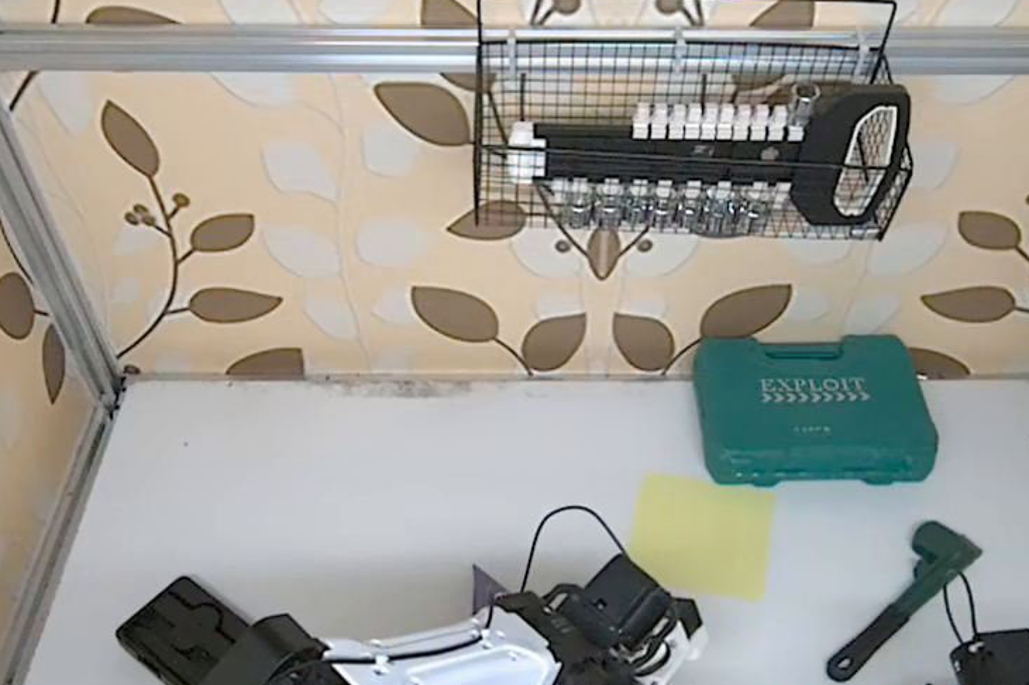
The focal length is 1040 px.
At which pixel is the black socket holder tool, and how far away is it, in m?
(843, 150), 0.854 m
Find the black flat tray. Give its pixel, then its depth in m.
(192, 626), 1.014 m
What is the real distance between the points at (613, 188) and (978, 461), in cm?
53.9
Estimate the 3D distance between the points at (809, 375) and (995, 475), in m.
0.227
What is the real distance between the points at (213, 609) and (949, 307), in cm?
86.9
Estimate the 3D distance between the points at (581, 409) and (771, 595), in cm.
30.6
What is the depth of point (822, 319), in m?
1.200
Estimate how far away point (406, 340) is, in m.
1.226
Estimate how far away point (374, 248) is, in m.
1.133
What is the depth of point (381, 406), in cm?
121.7
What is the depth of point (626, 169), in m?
0.866
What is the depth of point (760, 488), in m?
1.124
